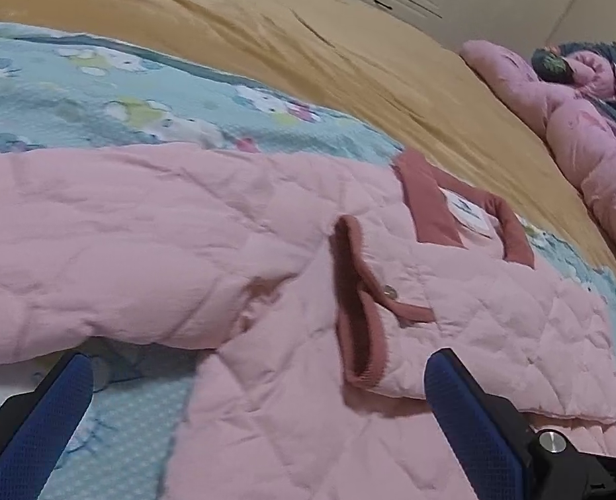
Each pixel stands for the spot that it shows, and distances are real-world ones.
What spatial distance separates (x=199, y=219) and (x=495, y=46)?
5.456 ft

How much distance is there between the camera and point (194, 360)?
246 millimetres

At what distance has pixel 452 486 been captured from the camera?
0.781ft

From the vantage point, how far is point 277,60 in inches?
23.51

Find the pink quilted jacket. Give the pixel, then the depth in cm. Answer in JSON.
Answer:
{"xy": [323, 484], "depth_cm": 20.4}

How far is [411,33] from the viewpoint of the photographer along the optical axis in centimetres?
141.3

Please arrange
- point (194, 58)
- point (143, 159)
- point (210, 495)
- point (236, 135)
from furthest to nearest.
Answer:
point (194, 58), point (236, 135), point (143, 159), point (210, 495)

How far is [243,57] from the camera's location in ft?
1.888

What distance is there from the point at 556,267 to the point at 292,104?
494 mm

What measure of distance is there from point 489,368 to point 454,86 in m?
1.033

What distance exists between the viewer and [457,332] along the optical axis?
0.996ft

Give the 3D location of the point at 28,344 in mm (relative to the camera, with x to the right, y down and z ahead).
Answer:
(-140, 49, 167)

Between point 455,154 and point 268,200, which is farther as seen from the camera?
point 455,154

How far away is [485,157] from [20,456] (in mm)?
854

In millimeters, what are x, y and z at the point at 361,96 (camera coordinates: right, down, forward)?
(95, -256, 650)

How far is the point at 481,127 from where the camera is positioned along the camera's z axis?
0.923 m

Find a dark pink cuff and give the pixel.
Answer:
(356,299)

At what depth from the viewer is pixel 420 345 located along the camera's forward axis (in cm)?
28.6

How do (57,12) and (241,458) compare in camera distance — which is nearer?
(241,458)
